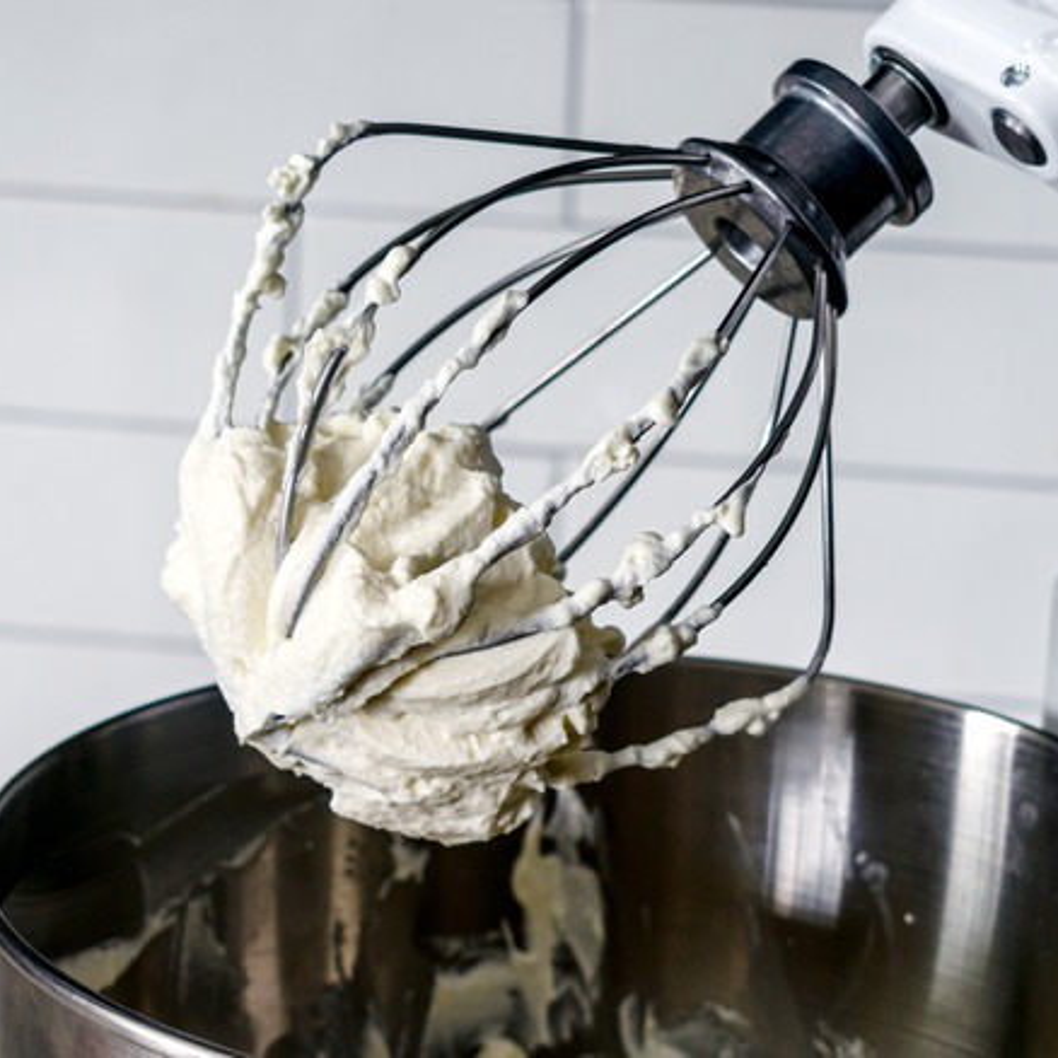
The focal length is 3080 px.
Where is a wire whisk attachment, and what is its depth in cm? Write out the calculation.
Pixel: (426, 520)
Edges: (252, 737), (904, 71)
Apparent size = sqrt((904 - 252)^2 + (737 - 71)^2) = 932 px
Real size ≈ 15.0 cm
Depth = focal length * real size / apparent size = 3080 * 15.0 / 932 = 49.6 cm
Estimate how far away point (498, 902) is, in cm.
65.6
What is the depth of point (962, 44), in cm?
47.8
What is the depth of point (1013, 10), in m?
0.476
